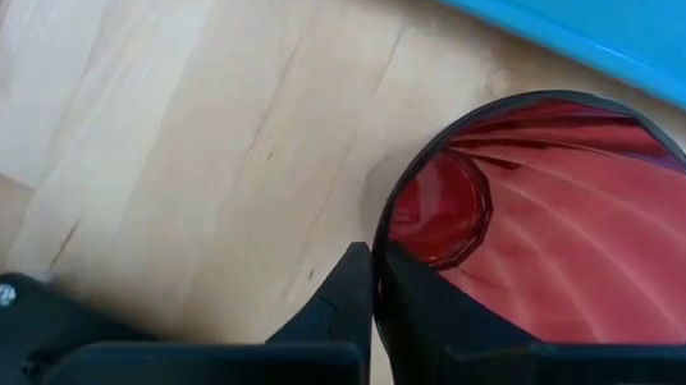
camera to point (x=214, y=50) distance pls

8.4 inches from the camera.

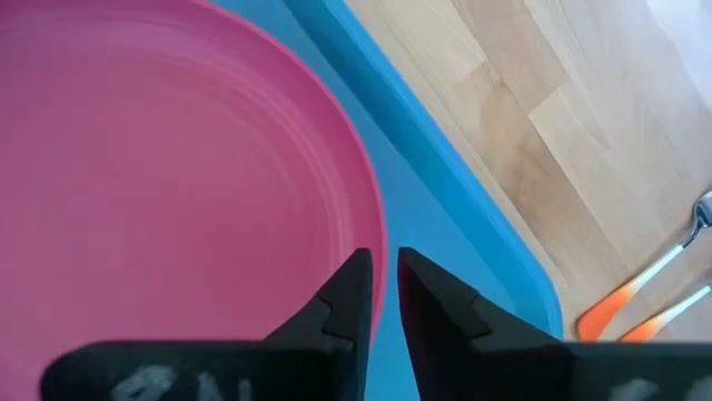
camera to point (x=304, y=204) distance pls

8.2 inches from the camera.

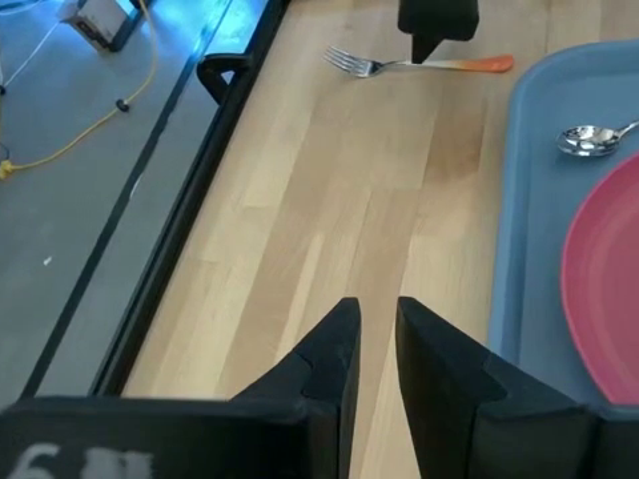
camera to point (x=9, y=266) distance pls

82.6 inches from the camera.

